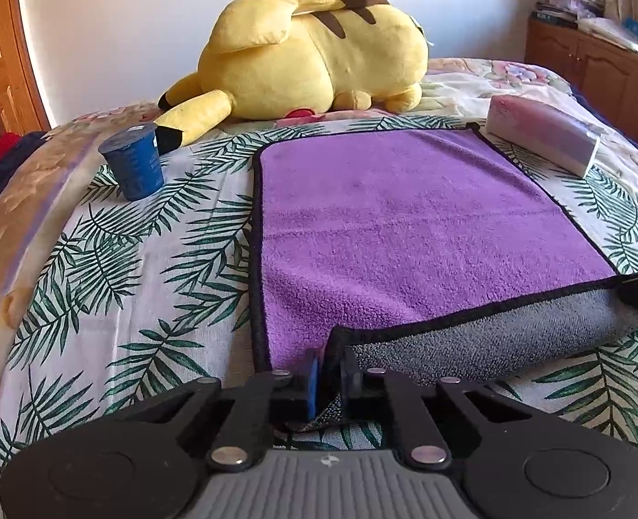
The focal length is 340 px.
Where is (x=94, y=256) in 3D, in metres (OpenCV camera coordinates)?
(-0.205, -0.006, 0.259)

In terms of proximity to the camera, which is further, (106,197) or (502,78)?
(502,78)

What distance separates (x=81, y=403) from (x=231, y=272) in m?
0.138

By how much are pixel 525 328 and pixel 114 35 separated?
1.747 metres

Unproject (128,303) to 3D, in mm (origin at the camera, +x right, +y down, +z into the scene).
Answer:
(-138, 30, 216)

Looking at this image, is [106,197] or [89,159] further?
[89,159]

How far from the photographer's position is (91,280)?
237mm

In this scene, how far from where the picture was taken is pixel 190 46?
1213 mm

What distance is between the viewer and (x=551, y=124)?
0.326 meters

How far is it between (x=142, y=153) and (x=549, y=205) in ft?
1.328

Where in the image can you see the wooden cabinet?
[619,81]

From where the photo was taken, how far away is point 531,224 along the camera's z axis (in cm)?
24.9

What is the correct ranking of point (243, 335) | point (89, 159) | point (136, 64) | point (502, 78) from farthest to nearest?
point (136, 64), point (502, 78), point (89, 159), point (243, 335)

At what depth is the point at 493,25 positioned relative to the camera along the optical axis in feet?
4.125

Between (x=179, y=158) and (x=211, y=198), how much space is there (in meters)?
0.117

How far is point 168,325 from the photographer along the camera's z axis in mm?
199

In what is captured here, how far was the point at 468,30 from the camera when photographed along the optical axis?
1.286m

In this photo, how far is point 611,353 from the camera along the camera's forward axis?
0.511 ft
